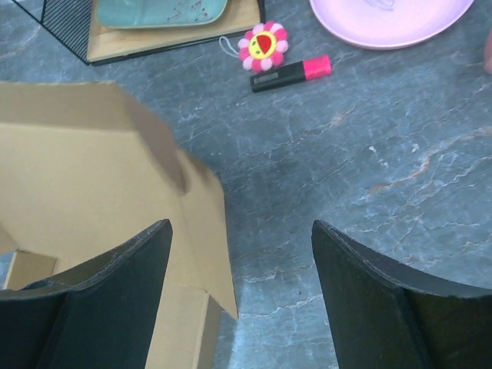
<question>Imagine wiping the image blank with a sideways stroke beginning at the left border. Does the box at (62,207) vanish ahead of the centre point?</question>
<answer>Yes</answer>
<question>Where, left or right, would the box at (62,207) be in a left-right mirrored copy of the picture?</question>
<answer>Right</answer>
